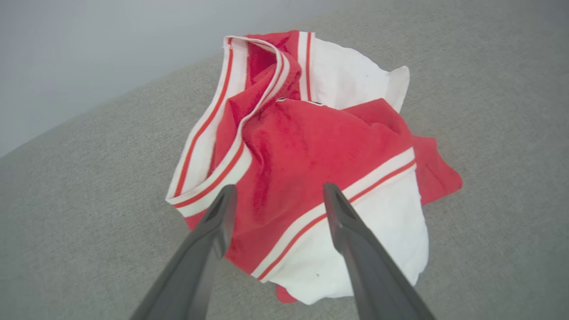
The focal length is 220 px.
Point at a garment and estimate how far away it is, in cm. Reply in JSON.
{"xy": [320, 147], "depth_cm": 16.5}
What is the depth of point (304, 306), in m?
0.186
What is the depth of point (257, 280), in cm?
19.3
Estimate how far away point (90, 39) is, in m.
0.366
